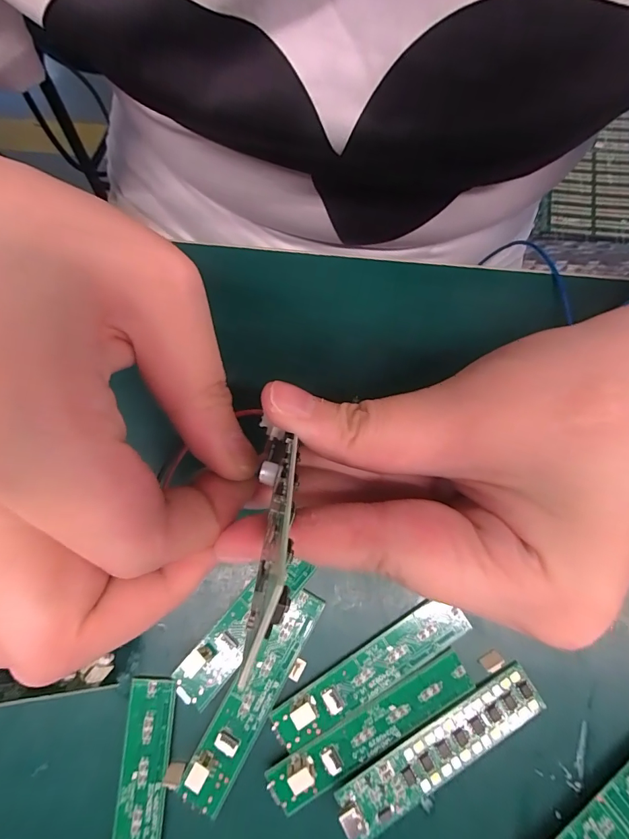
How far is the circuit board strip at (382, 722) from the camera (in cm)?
15.2
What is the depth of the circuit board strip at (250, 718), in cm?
15.5
